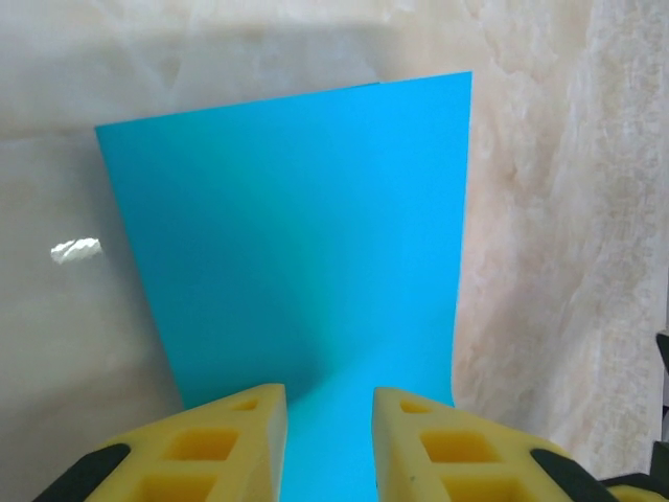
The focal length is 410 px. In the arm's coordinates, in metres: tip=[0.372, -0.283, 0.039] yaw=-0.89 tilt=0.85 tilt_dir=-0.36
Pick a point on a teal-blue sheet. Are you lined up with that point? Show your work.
Teal-blue sheet: at (294, 224)
Going straight down, the gripper lands at: (280, 382)
Error right in the image ≈ 0.002 m
Error up in the image ≈ 0.041 m
Image right, in the arm's axes = (cos(yaw), sin(yaw)) = (cos(-0.89), sin(-0.89)) = (0.629, -0.777)
Image up, in the arm's axes = (-sin(yaw), cos(yaw)) = (0.777, 0.629)
Move = error right × image right + error up × image up = 0.002 × (0.629, -0.777) + 0.041 × (0.777, 0.629) = (0.033, 0.024) m
New position = tip + move = (0.372, -0.283) + (0.033, 0.024) = (0.405, -0.259) m
Distance to move = √(0.033² + 0.024²) = 0.041 m
Lined up (within 0.02 m)? 0.041 ≥ 0.02, so no
